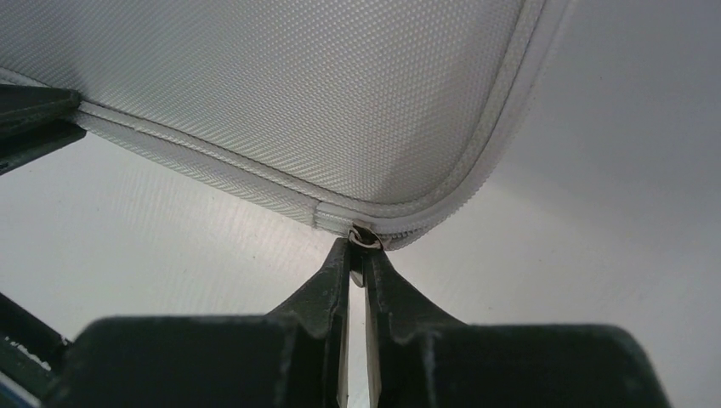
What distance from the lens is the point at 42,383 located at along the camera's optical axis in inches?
13.23

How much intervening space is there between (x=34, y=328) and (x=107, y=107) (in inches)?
12.09

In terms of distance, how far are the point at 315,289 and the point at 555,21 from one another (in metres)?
0.092

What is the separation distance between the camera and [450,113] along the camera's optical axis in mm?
106

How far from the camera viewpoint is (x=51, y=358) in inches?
13.03

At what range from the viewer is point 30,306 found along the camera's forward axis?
0.319 metres

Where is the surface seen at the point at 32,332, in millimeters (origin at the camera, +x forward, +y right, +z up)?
(332, -304, -118)

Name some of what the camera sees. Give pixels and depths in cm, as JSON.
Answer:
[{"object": "kit", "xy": [298, 85], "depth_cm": 11.7}]

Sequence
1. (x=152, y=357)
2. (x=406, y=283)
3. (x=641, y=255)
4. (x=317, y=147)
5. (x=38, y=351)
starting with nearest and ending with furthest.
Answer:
(x=152, y=357) < (x=406, y=283) < (x=317, y=147) < (x=641, y=255) < (x=38, y=351)

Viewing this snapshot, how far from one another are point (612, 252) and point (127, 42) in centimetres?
24.0

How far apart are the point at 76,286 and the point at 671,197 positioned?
0.411 m

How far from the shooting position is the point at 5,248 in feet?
1.018

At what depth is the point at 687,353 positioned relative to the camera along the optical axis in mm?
190

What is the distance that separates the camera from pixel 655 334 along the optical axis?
0.192m

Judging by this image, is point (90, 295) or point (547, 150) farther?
point (90, 295)

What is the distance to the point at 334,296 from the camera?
3.45 inches

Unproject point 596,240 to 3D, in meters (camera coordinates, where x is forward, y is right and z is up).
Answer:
(0.189, 0.121, -0.019)

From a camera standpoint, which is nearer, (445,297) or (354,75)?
(354,75)
